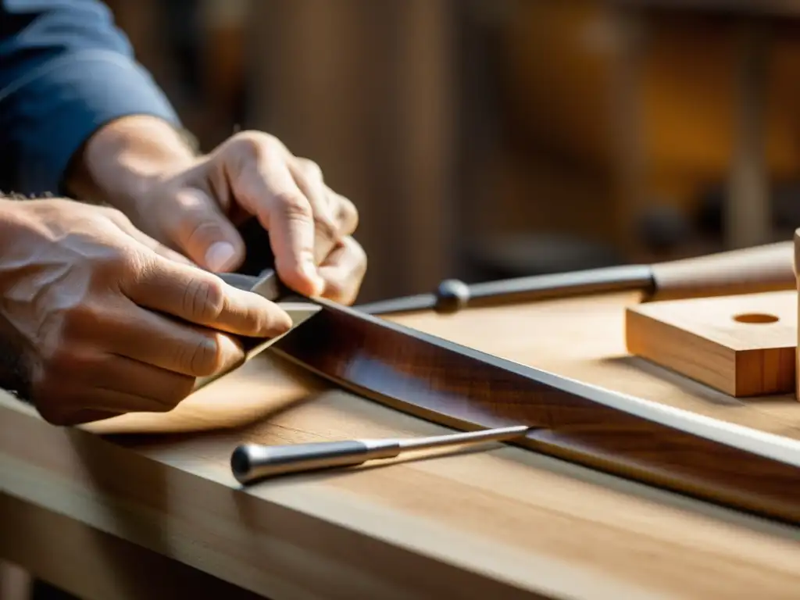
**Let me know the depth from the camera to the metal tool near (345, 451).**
approximately 0.864 meters

